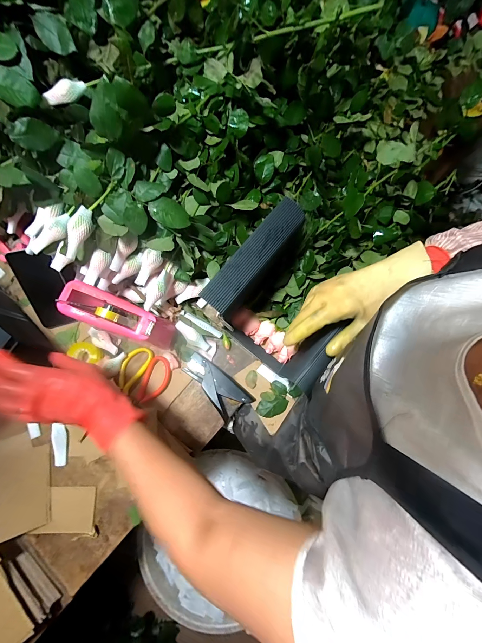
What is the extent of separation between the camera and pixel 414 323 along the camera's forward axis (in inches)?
10.19

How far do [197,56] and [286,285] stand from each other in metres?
0.412

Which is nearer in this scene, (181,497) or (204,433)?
(181,497)

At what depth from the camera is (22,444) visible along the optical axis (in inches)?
19.91

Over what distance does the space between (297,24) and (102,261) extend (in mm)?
500

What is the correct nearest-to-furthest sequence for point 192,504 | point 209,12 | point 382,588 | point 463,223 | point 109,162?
point 382,588, point 192,504, point 109,162, point 209,12, point 463,223

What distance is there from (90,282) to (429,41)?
1.025 m

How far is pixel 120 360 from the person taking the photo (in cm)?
54.5

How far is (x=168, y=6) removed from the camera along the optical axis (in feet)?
1.502

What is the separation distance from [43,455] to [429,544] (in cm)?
63.2

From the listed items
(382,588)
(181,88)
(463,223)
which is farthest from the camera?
(463,223)

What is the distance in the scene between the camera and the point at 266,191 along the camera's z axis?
53.6cm

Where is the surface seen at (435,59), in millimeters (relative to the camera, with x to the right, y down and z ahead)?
(511, -689, 689)

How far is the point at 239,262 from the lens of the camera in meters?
0.398

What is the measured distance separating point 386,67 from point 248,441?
0.977 m

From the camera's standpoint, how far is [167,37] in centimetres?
50.4

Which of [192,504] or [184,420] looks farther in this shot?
[184,420]

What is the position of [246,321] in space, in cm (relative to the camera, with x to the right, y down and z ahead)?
(1.1, 0.0, 52.1)

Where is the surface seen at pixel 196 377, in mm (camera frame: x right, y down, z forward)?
(-89, 114, 531)

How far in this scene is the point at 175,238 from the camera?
459 millimetres

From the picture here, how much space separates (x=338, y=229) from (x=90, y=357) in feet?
1.929

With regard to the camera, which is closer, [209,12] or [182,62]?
[182,62]

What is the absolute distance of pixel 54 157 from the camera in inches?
17.23
